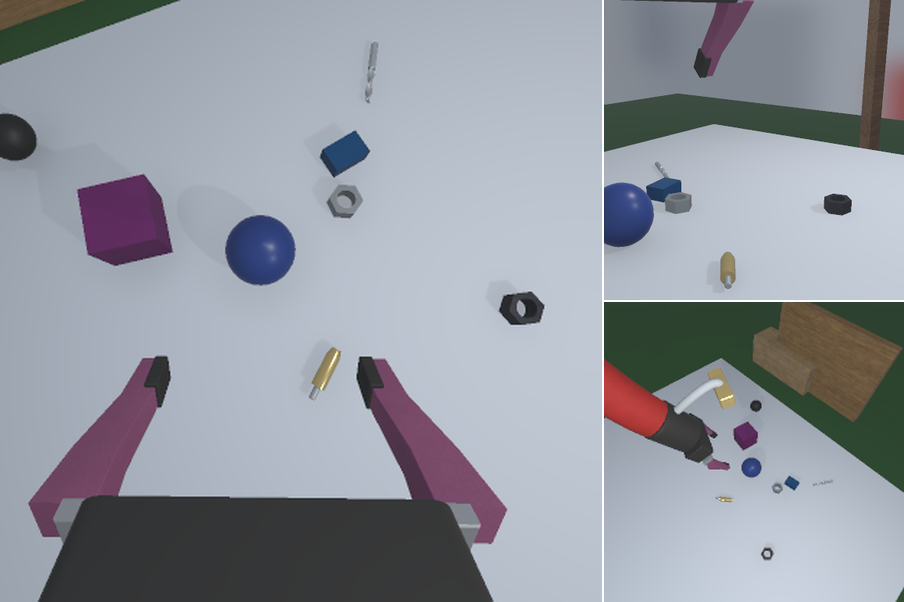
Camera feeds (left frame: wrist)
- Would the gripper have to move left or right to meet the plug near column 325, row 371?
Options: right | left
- right
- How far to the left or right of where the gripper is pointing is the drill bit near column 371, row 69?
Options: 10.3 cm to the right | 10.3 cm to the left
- 10.3 cm to the right
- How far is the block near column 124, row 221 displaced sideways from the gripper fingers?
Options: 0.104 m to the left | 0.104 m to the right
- 0.104 m to the left
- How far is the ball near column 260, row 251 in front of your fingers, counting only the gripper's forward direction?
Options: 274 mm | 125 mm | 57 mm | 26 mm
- 125 mm
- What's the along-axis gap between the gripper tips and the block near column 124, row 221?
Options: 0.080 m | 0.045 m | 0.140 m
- 0.140 m
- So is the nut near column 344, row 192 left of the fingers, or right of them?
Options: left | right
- right
